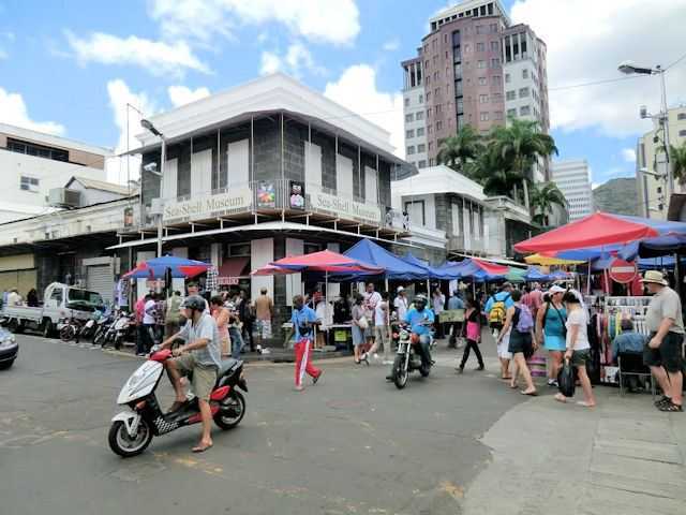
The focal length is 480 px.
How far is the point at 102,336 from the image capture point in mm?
16250

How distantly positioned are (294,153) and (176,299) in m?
9.01

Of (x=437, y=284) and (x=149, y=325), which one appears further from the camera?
(x=437, y=284)

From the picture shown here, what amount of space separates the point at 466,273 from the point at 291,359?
8500 mm

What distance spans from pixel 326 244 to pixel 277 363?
27.8ft

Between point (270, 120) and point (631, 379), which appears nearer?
point (631, 379)

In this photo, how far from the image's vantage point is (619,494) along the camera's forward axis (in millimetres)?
3990

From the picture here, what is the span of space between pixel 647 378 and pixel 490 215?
3091 cm

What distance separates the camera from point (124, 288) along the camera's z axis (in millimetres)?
22578

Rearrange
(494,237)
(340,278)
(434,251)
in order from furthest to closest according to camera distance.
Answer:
(494,237), (434,251), (340,278)

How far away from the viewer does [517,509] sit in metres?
3.81

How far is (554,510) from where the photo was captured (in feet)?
12.3

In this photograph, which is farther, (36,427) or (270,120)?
(270,120)

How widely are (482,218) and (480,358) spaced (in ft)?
93.1

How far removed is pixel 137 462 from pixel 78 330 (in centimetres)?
1397

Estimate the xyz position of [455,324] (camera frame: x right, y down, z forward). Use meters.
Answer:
(3.79, 2.27, 16.16)

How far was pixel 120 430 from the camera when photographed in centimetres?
510

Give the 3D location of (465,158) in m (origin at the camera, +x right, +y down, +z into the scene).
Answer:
(12.97, -10.48, 50.41)

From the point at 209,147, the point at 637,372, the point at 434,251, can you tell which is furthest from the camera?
the point at 434,251

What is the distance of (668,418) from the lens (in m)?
6.16

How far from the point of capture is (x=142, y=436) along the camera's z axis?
5.23 meters

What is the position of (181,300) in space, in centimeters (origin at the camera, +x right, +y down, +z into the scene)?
(-419, 113, 1238)

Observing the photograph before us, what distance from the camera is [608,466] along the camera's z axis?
4.62m
